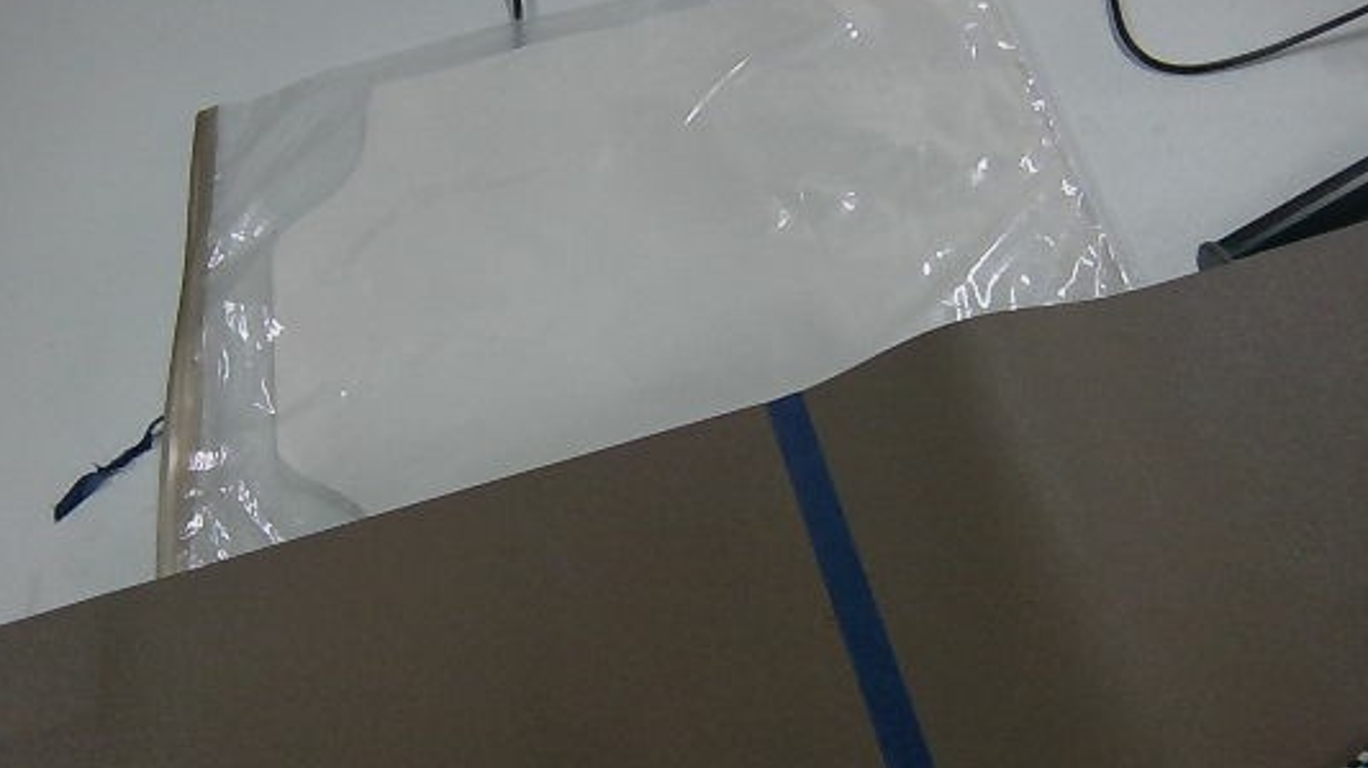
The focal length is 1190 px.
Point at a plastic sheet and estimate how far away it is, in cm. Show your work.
Pixel: (512, 250)
Endpoints: (175, 344), (1043, 92)
Apparent size = sqrt((1043 - 175)**2 + (344 - 92)**2) = 904 px
Physical size ~ 37.6 cm
Distance = focal length * physical size / apparent size = 1190 * 37.6 / 904 = 49.5 cm
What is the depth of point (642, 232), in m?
0.49
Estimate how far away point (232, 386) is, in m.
0.48
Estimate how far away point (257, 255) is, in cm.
51.4
